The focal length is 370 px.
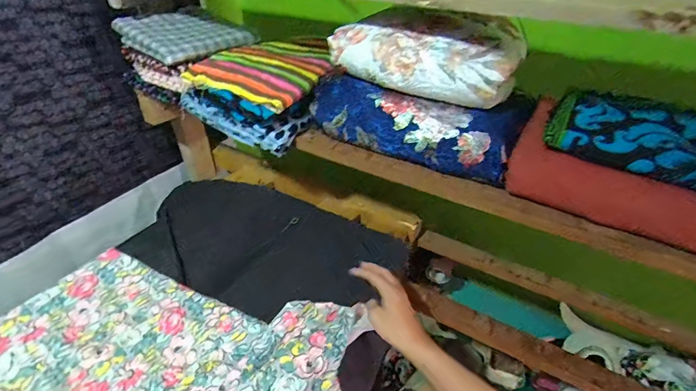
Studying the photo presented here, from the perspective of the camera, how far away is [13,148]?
646 mm

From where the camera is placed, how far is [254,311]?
0.644 m

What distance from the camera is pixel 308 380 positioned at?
472 mm

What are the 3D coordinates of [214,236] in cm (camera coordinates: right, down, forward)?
(-26.2, 8.0, 73.4)

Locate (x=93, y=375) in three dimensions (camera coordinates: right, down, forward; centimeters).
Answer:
(-33.1, 23.5, 48.7)

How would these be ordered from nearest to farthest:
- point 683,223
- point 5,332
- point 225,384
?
1. point 683,223
2. point 225,384
3. point 5,332

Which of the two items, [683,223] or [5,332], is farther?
[5,332]

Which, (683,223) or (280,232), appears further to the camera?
(280,232)

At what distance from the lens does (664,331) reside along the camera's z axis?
23.09 inches

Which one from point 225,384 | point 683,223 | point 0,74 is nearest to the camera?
point 683,223

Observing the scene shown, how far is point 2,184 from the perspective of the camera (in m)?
0.646

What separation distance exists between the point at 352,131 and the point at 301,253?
0.281m

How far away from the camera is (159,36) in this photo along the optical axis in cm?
61.8

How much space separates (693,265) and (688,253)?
1.4 cm

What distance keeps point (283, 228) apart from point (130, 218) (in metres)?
0.422

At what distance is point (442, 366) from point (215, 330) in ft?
1.030

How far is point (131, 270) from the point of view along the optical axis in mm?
623

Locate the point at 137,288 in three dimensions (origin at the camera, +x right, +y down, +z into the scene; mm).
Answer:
(-334, 148, 595)

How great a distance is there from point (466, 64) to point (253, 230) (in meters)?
0.498

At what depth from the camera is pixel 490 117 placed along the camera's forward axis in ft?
1.544

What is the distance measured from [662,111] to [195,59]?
2.165ft

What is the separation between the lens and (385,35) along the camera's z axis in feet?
1.532

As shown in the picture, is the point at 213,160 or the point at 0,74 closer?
the point at 0,74
